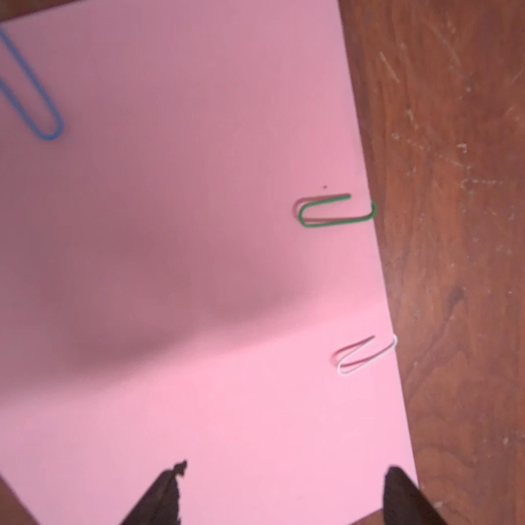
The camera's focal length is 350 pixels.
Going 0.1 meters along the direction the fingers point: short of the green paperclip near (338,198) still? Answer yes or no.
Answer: No
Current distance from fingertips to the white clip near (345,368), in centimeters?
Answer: Around 5.6 centimeters, I'd say.
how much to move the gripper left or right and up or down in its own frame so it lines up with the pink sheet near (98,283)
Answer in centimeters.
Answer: The alignment correction needed for the pink sheet near (98,283) in the gripper's frame is 5.9 centimeters left and 3.7 centimeters up.
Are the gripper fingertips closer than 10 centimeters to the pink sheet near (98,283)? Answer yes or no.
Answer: Yes
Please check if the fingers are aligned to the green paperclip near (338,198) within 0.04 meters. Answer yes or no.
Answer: No
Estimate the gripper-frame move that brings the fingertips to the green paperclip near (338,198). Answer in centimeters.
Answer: You'd move 1.8 centimeters right, 5.7 centimeters up and 5.6 centimeters forward.
